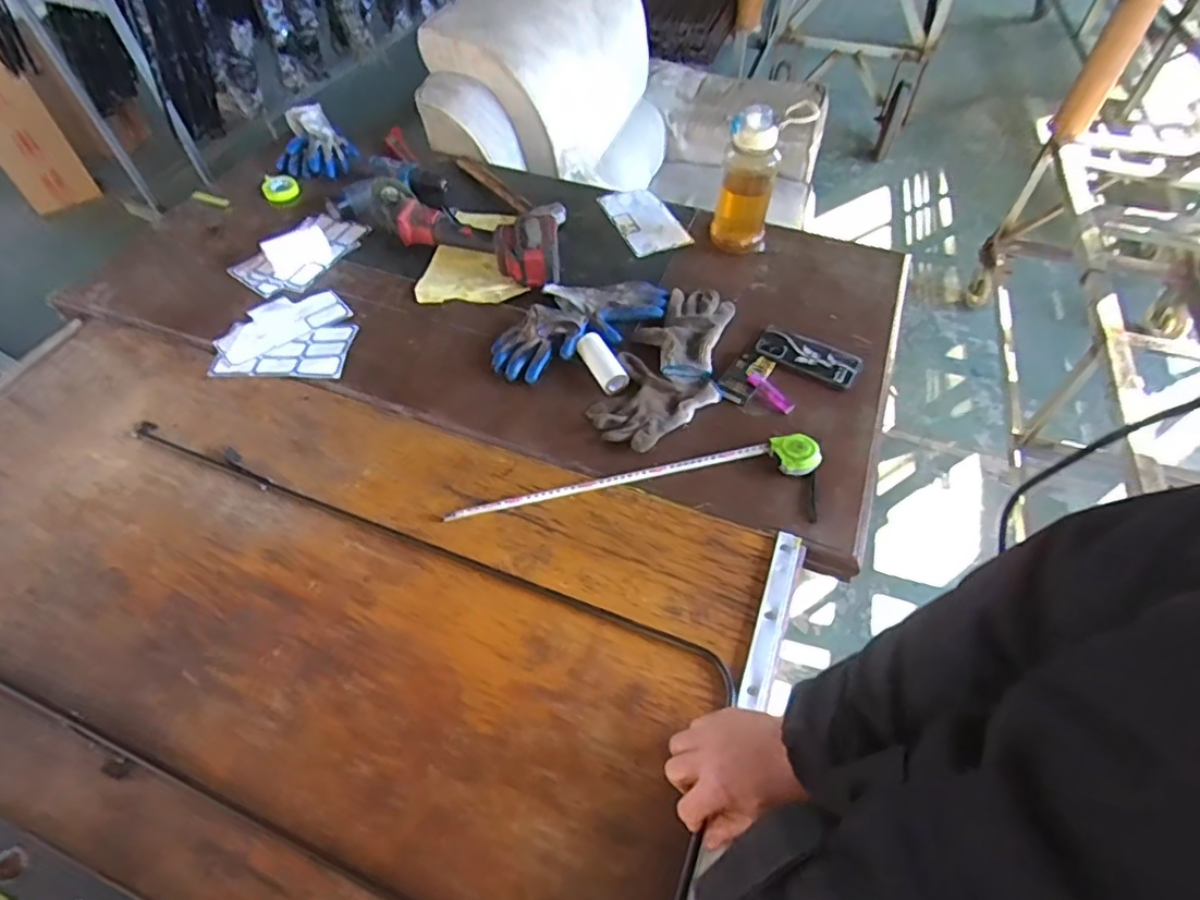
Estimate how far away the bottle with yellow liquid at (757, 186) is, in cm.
109.1
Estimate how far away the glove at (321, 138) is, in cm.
137.1
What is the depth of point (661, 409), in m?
0.914
